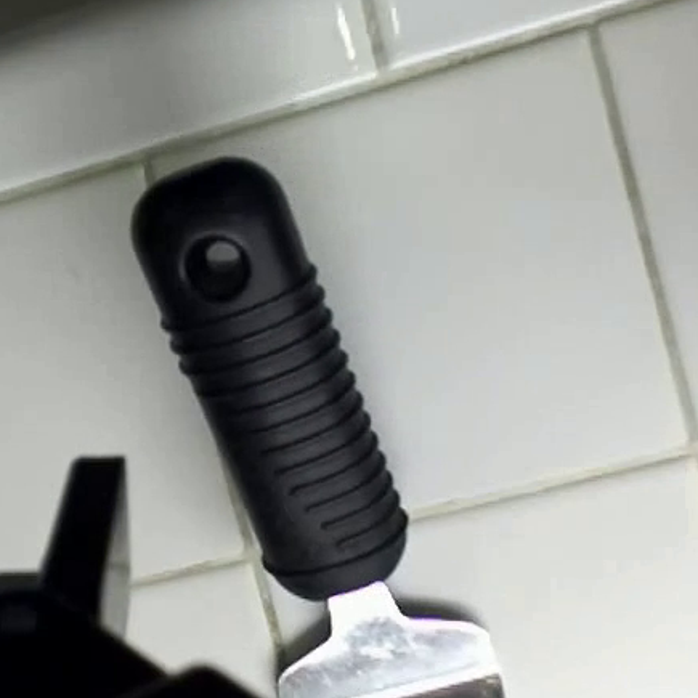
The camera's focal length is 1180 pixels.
[request] Determine whether the black handle is narrower than 7.3 cm. Reply YES or NO.
[reply] YES
[request] What's the depth to the black handle?
[reply] 24.1 cm
[request] Let me know the length of the black handle.
[reply] 10.2 cm
